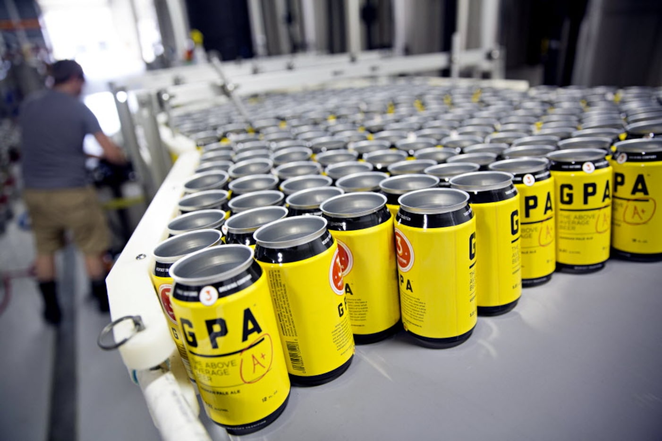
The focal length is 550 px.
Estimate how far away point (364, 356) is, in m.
1.651
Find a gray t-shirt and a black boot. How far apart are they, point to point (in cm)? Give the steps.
Gray t-shirt: pixel (55, 139), depth ≈ 348.0 cm
Black boot: pixel (50, 302), depth ≈ 374.2 cm
Offset in the image plane ≈ 108.6 cm
Depth offset = 374.2 - 348.0 = 26.2 cm
Straight-line distance = sqrt(offset in the image plane^2 + depth offset^2) = sqrt(108.6^2 + 26.2^2) = 111.7 cm
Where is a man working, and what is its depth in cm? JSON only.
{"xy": [64, 181], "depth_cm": 360.6}
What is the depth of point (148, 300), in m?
1.510
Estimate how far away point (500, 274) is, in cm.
167.7
